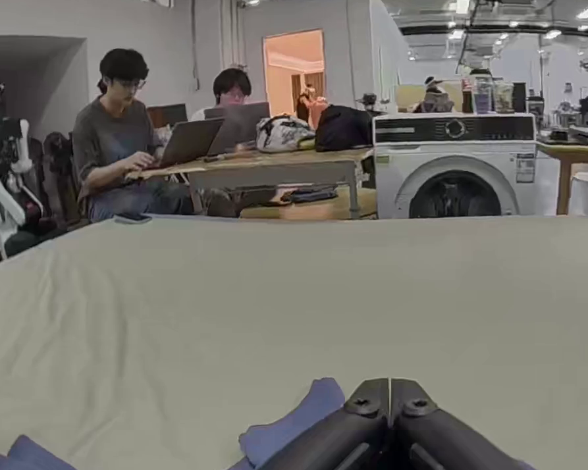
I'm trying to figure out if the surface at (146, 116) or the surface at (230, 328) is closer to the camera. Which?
The surface at (230, 328)
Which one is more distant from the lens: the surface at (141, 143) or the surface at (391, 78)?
The surface at (391, 78)
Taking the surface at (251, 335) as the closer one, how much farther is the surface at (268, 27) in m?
5.40 m
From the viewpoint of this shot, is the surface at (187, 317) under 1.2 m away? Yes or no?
Yes
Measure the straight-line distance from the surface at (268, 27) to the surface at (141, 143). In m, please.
5.13 m
